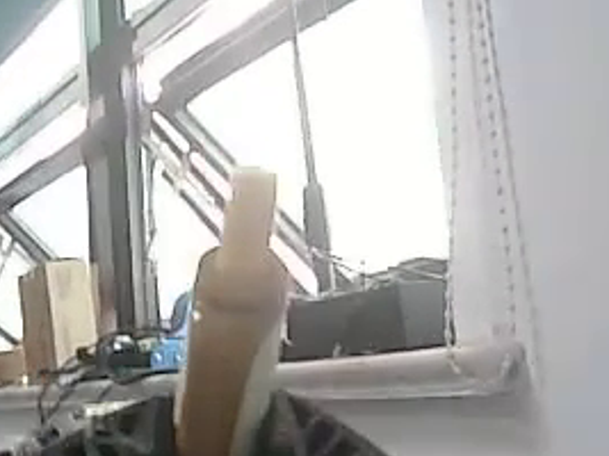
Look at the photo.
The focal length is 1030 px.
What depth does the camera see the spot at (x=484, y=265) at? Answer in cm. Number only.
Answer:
69.8
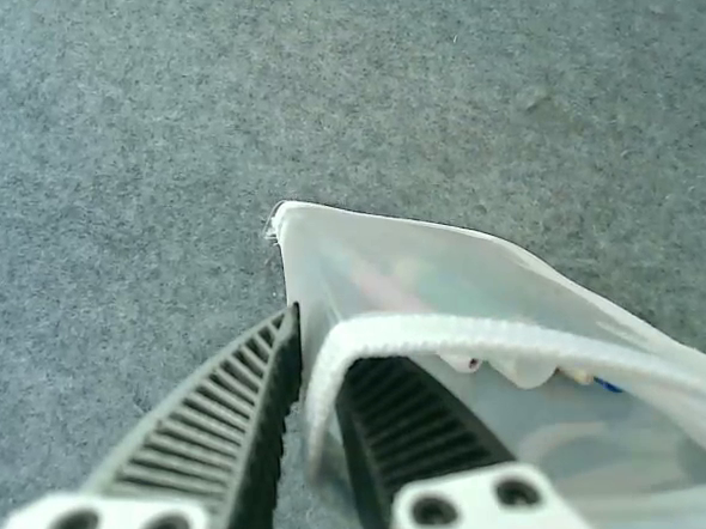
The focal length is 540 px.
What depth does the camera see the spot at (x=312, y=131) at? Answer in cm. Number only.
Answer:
28.3
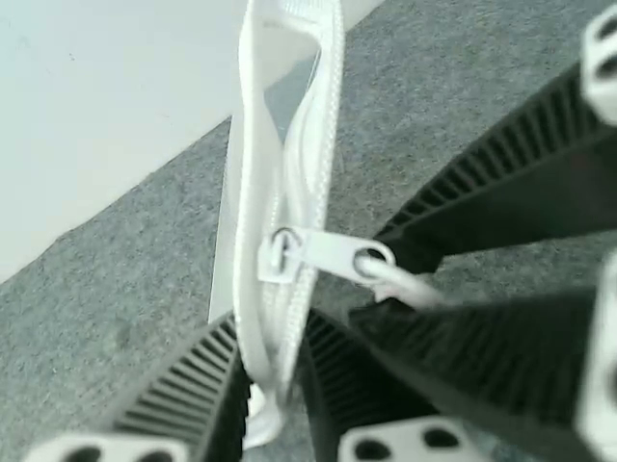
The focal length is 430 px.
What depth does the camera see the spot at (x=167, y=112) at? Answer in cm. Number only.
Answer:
43.6
